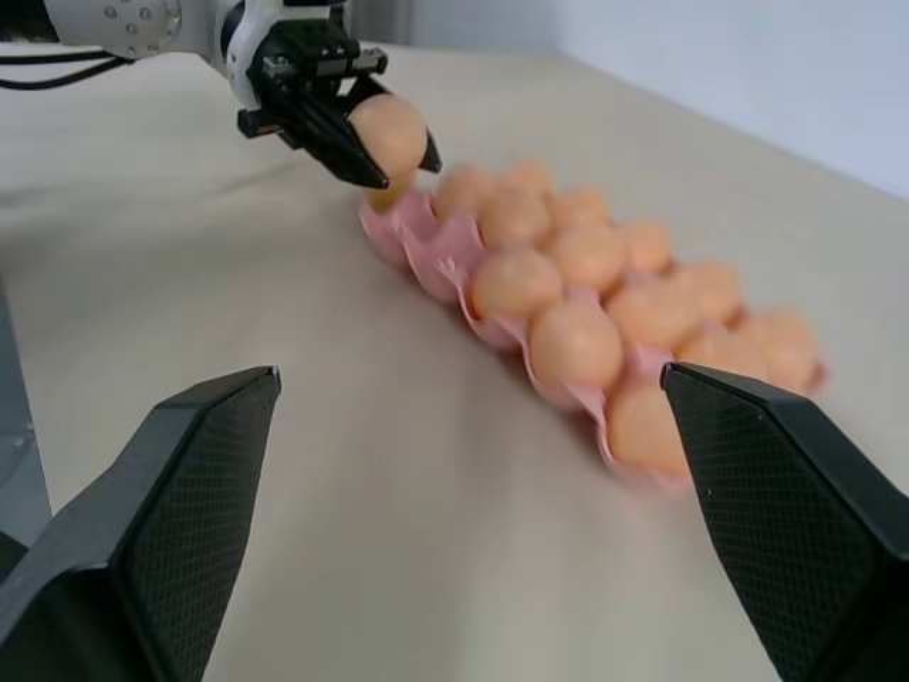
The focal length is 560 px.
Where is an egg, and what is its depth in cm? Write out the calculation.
Position in the image: (575, 344)
Edge pixels: (528, 339), (622, 347)
Size in pixels = sqrt((622 - 528)**2 + (347 - 339)**2) = 94 px
Physical size ~ 4.1 cm
Depth = focal length * physical size / size in pixels = 560 * 4.1 / 94 = 24.4 cm
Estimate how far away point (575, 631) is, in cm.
18.0
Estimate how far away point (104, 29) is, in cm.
29.0
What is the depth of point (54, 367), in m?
0.239
